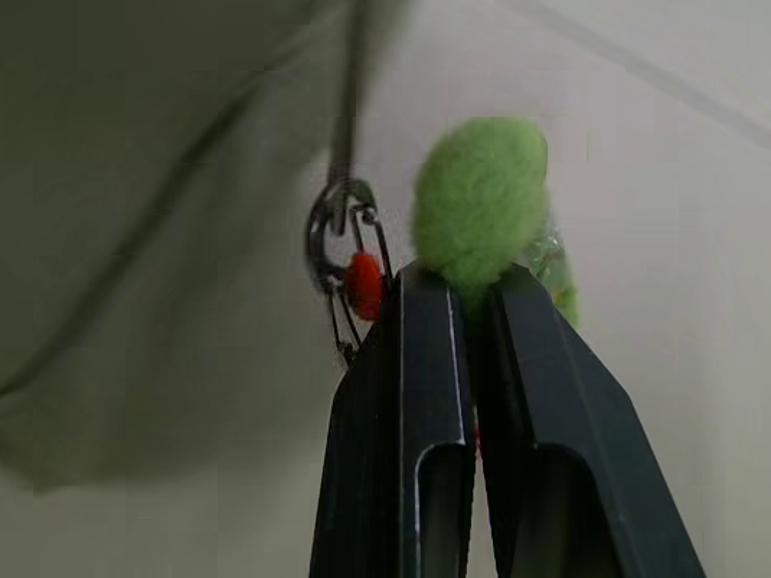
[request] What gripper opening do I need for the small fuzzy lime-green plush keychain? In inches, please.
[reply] Roughly 0.8 inches
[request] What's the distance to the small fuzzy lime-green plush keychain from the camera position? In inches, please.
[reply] Roughly 3.3 inches
